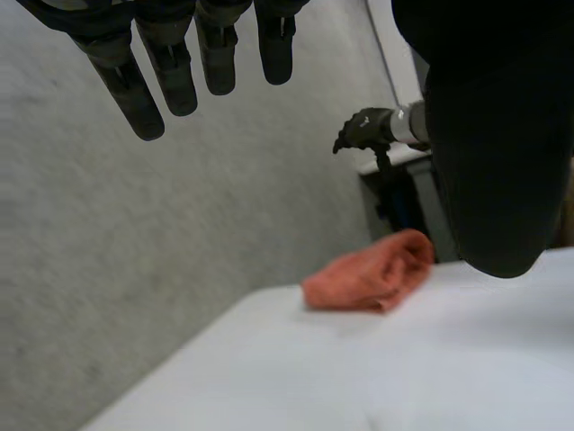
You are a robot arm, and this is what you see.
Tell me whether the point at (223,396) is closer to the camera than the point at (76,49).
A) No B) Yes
B) Yes
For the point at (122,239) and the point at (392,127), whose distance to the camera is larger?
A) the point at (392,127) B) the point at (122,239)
B) the point at (122,239)
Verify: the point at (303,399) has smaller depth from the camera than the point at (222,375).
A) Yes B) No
A) Yes
